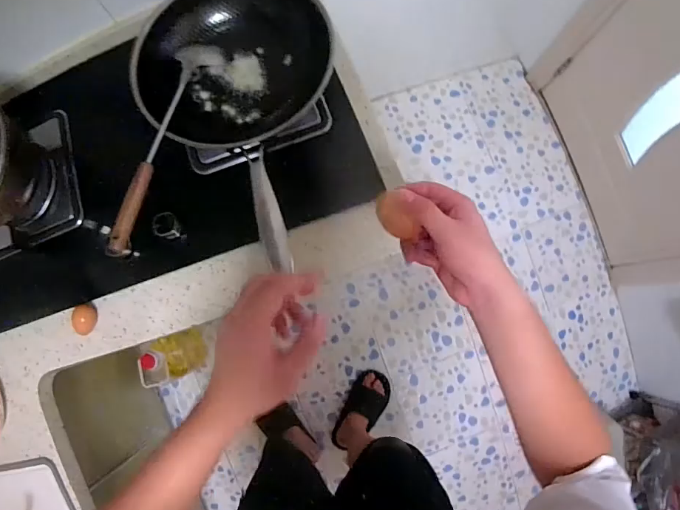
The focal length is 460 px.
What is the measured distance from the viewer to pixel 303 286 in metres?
0.404

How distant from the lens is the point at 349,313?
4.810 ft

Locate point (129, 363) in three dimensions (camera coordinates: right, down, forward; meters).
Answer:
(-0.574, 0.309, 1.144)

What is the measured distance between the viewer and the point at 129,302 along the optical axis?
26.96 inches

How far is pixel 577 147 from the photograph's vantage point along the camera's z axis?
58.65 inches

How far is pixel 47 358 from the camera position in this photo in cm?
67.8

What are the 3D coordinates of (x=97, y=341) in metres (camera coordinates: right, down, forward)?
(-0.400, 0.152, 0.678)

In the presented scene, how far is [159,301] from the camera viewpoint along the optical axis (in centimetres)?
68.6

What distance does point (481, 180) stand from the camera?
60.06 inches

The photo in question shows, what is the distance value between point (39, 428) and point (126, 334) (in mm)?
268

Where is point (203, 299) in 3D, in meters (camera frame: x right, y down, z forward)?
(-0.211, 0.071, 0.689)

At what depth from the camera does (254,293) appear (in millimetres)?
393

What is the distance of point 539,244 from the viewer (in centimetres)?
151.2

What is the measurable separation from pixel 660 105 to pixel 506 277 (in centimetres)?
100.0
